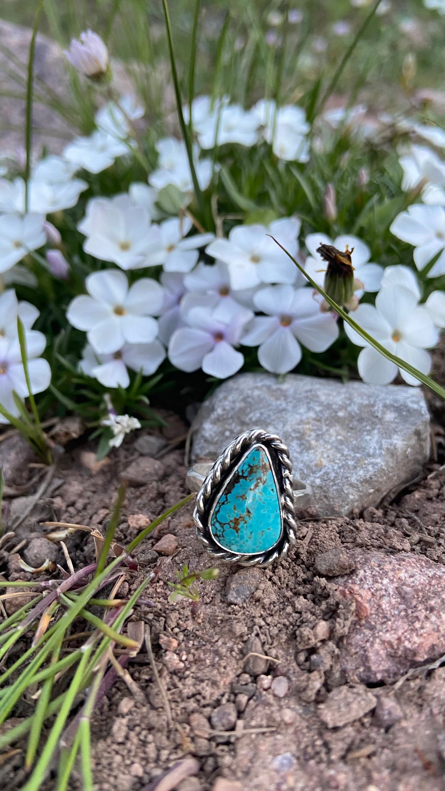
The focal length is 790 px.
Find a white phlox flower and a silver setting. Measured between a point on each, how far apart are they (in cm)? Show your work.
White phlox flower: pixel (394, 335), depth ≈ 16.3 cm
Silver setting: pixel (221, 481), depth ≈ 13.2 cm
Offset across the image ≈ 4.4 cm
Depth offset = 16.3 − 13.2 = 3.1 cm
Total distance = √(offset across the image² + depth offset²) = √(4.4² + 3.1²) = 5.4 cm
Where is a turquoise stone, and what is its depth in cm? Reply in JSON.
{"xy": [248, 507], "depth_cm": 13.3}
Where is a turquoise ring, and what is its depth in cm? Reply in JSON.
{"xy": [248, 500], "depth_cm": 13.3}
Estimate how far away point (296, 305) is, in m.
0.169
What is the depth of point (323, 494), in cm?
14.6
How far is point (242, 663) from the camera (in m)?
0.124
